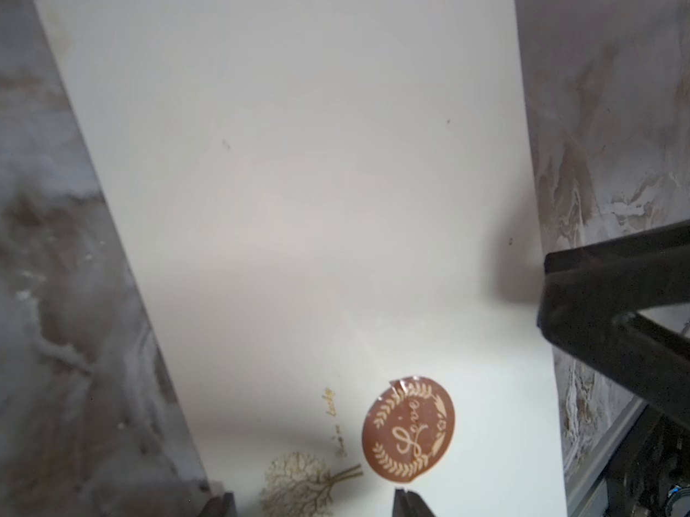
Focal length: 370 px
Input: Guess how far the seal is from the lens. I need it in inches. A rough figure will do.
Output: About 5 inches from the camera.
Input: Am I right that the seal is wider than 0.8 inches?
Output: yes
